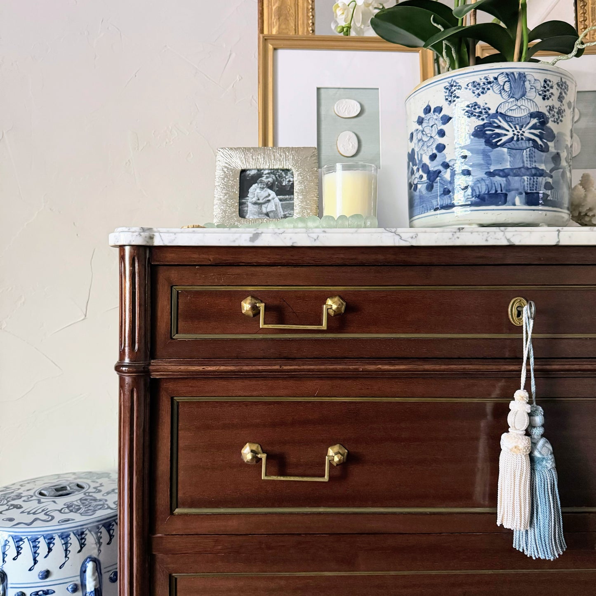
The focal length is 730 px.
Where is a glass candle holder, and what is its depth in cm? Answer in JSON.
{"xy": [349, 189], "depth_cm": 110.6}
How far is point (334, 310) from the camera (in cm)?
91.2
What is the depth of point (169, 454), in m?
0.92
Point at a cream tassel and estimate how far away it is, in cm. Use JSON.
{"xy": [514, 467], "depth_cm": 87.6}
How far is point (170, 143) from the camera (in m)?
1.39
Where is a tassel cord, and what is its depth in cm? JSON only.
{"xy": [528, 348], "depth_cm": 90.8}
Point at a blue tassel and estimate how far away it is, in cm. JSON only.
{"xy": [542, 498], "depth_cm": 87.3}
